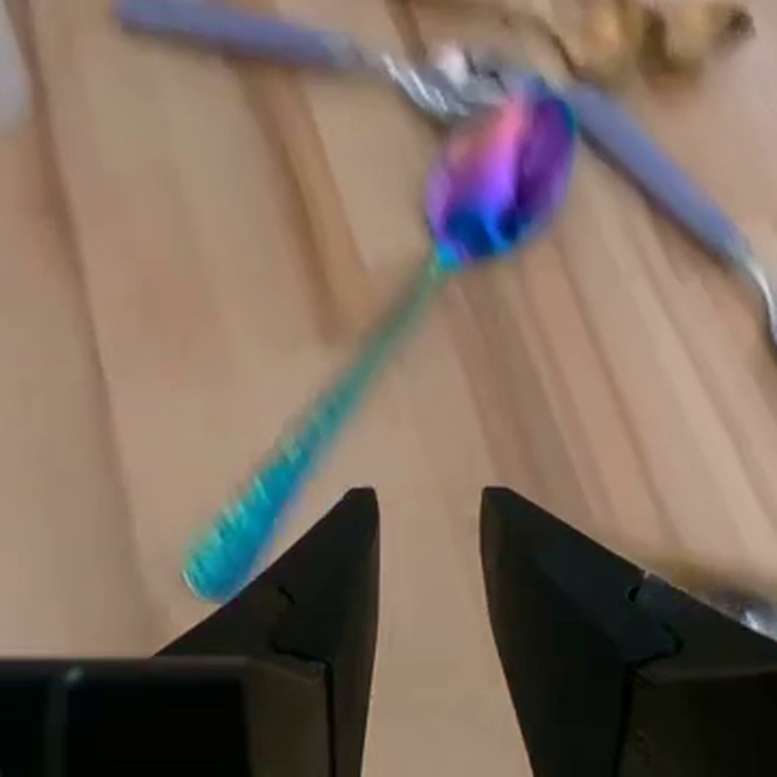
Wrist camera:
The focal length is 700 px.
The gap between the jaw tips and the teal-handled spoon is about sixteen centimetres.
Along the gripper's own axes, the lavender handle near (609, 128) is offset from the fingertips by eight centimetres right, six centimetres up and nineteen centimetres forward.
